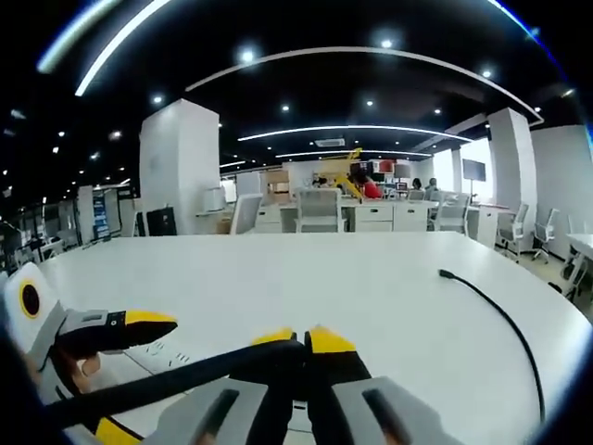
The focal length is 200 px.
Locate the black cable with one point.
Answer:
[176, 380]

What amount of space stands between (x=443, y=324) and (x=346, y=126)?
17.013 ft

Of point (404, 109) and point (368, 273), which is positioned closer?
point (368, 273)

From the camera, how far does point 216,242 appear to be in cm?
66.8

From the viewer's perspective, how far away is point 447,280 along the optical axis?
274 mm

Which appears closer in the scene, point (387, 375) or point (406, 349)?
point (387, 375)

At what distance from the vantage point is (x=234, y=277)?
0.368 metres

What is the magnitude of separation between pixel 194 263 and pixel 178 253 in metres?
0.155

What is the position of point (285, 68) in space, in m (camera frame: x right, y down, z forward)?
(-0.199, -2.543, 2.168)

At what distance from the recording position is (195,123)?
2.361 meters

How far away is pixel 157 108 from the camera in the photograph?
2.071 metres

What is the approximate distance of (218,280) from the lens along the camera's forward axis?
1.165ft

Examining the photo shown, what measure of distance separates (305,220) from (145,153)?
2770 millimetres

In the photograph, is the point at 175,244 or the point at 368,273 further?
the point at 175,244

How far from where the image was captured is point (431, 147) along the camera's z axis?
5056 mm

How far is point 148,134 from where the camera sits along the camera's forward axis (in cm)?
213.2

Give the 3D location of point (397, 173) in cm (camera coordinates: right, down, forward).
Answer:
(256.3, -160.7, 449.1)

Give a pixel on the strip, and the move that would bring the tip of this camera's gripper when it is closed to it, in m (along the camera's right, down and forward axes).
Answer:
[162, 352], offset (-0.166, 0.078, 0.024)

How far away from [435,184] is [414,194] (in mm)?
1127
